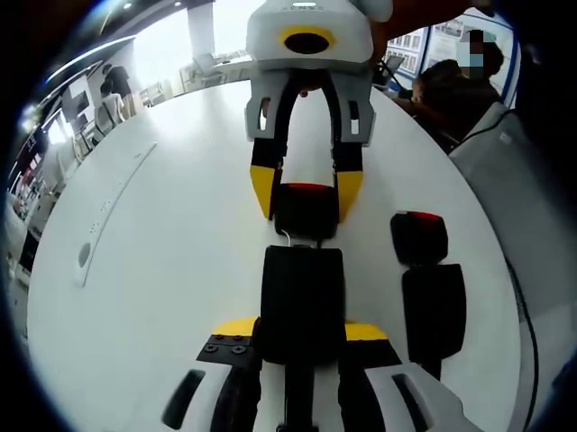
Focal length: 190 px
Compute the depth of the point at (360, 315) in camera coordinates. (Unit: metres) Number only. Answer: 0.132
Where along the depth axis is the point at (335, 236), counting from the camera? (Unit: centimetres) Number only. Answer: 17.0
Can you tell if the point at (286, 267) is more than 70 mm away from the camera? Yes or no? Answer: Yes
